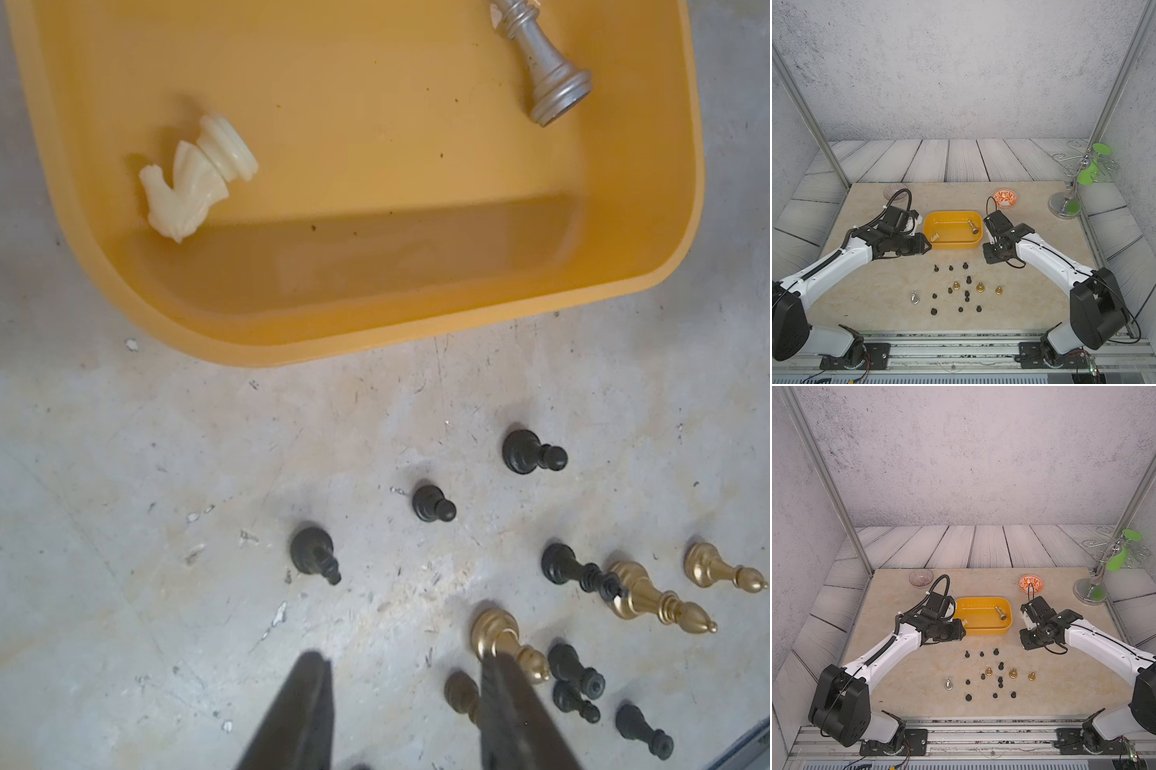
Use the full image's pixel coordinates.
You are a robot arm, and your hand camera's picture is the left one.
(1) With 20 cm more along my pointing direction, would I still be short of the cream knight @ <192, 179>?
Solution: no
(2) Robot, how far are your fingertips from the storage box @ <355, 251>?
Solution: 16.1 cm
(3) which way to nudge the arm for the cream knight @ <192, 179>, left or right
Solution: left
